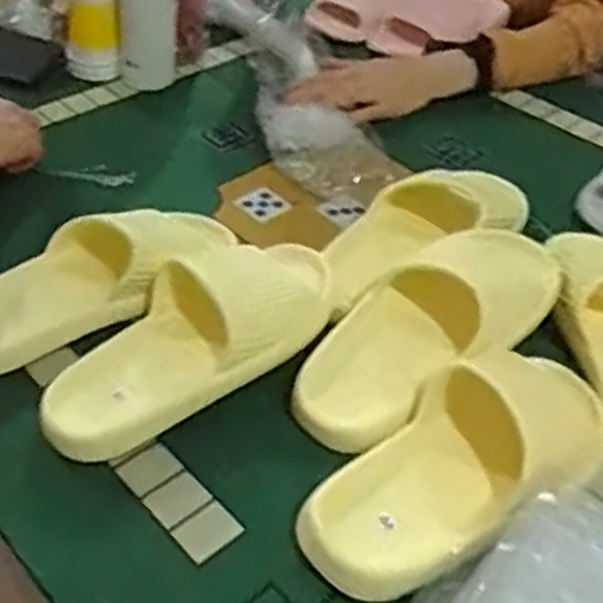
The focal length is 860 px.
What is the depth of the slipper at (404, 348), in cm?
65.0
